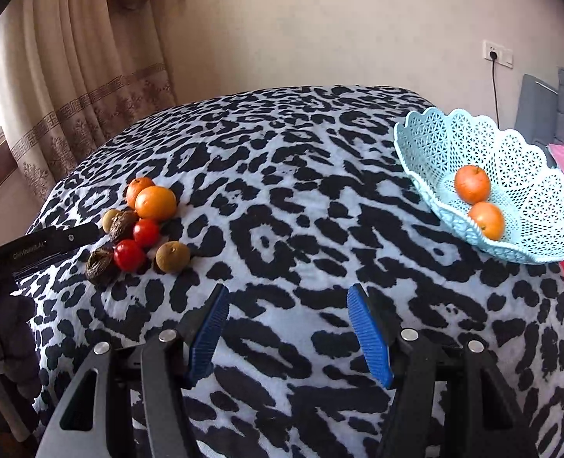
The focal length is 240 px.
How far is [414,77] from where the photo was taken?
28.52 inches

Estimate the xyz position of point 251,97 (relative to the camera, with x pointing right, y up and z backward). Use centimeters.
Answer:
(-6.6, 27.9, -45.1)

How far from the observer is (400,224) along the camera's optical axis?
0.18 meters

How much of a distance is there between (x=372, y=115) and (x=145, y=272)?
1.205 ft

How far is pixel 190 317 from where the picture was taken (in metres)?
0.09

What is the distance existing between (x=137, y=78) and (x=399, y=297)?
1.30m

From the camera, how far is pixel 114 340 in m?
0.14

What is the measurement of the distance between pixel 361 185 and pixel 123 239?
23.4 centimetres

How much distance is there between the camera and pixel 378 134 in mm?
280

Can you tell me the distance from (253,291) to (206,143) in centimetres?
24.4

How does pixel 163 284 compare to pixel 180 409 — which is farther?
pixel 163 284

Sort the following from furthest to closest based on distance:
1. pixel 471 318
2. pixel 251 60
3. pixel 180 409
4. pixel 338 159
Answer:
pixel 251 60 → pixel 338 159 → pixel 471 318 → pixel 180 409

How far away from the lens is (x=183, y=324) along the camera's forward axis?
8.2cm

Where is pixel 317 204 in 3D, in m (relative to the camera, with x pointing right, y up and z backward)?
(0.031, 0.021, -0.208)

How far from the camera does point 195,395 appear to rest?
0.363 feet

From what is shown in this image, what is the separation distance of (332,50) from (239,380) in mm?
1050

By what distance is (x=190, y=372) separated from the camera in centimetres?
6.3

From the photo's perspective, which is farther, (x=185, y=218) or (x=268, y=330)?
(x=185, y=218)

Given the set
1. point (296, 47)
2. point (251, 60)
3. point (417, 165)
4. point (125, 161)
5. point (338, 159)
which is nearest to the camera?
point (417, 165)

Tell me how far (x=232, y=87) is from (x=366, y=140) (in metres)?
0.94

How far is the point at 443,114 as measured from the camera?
21.0 centimetres

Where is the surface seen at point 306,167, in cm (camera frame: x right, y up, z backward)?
(2.6, 6.6, -24.8)

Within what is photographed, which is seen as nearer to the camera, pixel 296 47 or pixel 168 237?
pixel 168 237
